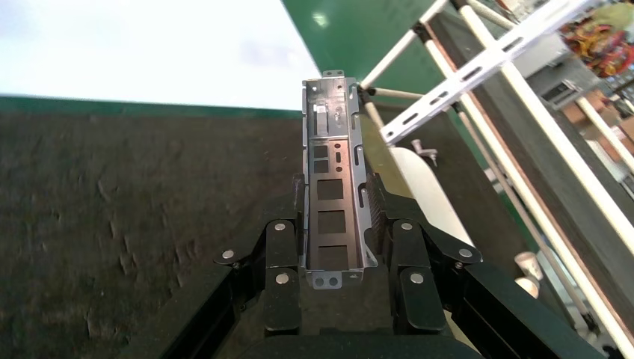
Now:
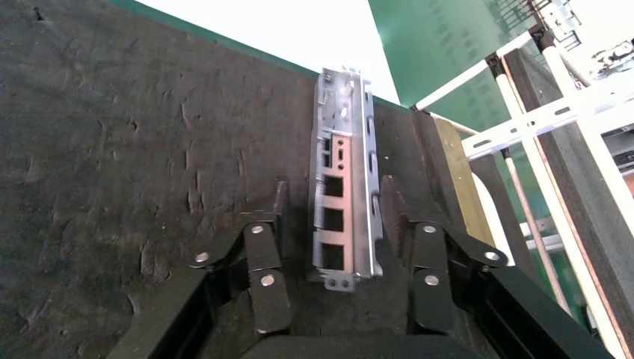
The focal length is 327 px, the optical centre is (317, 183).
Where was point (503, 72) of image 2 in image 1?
[430, 37]
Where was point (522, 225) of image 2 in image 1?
[486, 171]
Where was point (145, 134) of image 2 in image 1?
[70, 218]
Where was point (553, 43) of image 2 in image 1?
[467, 2]
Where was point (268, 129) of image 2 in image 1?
[185, 178]
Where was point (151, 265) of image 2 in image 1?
[100, 326]
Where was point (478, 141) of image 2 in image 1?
[407, 117]
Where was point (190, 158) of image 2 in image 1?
[116, 226]
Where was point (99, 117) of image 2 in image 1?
[24, 217]
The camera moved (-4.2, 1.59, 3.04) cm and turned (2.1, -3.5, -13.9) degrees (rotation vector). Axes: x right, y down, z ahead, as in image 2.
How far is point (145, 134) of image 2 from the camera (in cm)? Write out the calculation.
Match in image 1: (70, 218)
Lens distortion: small
With the camera's turn undone = (70, 218) rotated by (-2.1, 3.5, 13.9) degrees = (97, 173)
Parallax in x = 97 - 145 = -48 px
Pixels from centre = 97 - 317 = -220 px
Depth = (focal length * move right - pixels from centre * move ahead) / parallax = (327 * (-4.2) - (-220) * 3.04) / (-48) = (-1373.4 - (-668.8)) / (-48) = -704.6 / (-48) = 14.7 cm
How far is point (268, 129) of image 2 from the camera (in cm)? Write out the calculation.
Match in image 1: (185, 178)
Lens distortion: small
With the camera's turn undone = (185, 178) rotated by (-2.1, 3.5, 13.9) degrees = (211, 161)
Parallax in x = 211 - 268 = -57 px
Pixels from centre = 211 - 317 = -106 px
Depth = (focal length * move right - pixels from centre * move ahead) / parallax = (327 * (-4.2) - (-106) * 3.04) / (-57) = (-1373.4 - (-322.24)) / (-57) = -1051.16 / (-57) = 18.4 cm
